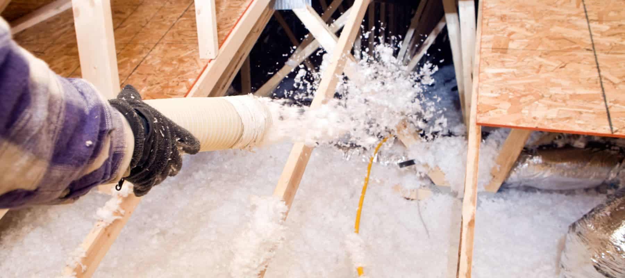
depth check: the gray work glove beyond the corrugated flexible tube?
no

Check which of point (40, 166) and point (623, 42) is farther from the camera.
point (623, 42)

How far does point (580, 49) lie from the point of view of this shot? Answer in centimetres. Leave out the unit.
122.9

Measure how far the corrugated flexible tube at (218, 120) and the gray work glove at (152, 141) are from each other. Answer in centimetres. Leave out the unit.
18.4

